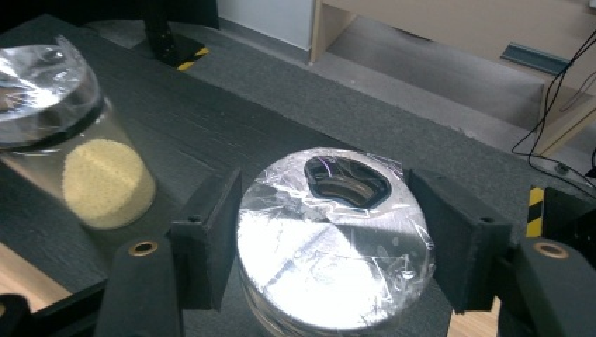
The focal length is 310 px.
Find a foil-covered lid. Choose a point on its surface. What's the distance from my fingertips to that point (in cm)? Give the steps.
Where the fingertips would meet: pixel (321, 187), depth ≈ 11.2 cm
Foil-covered lid: pixel (331, 253), depth ≈ 7.7 cm
Forward = object depth - fingertip depth = 7.7 - 11.2 = -3.5 cm
Right of the fingertips ≈ 0.0 cm
Down from the fingertips ≈ 1.5 cm
Distance = √(forward² + right² + down²) = √((-3.5)² + 0.0² + 1.5²) = 3.8 cm
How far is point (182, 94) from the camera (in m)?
0.340
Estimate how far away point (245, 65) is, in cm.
182.6
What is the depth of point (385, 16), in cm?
141.1
